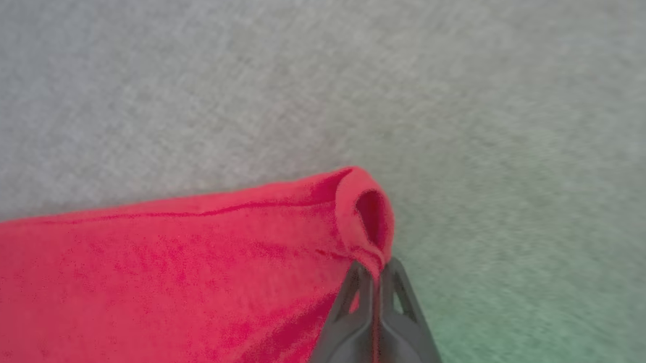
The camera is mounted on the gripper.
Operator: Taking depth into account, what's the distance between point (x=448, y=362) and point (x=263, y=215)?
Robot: 67 millimeters
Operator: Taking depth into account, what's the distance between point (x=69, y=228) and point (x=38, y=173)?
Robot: 32 millimeters
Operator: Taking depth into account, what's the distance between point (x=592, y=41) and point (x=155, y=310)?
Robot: 156 millimeters
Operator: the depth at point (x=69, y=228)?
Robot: 113 millimeters
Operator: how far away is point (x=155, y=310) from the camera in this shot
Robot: 105 millimeters
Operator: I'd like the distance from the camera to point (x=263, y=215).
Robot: 104 millimeters
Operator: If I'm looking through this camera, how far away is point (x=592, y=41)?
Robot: 106 millimeters
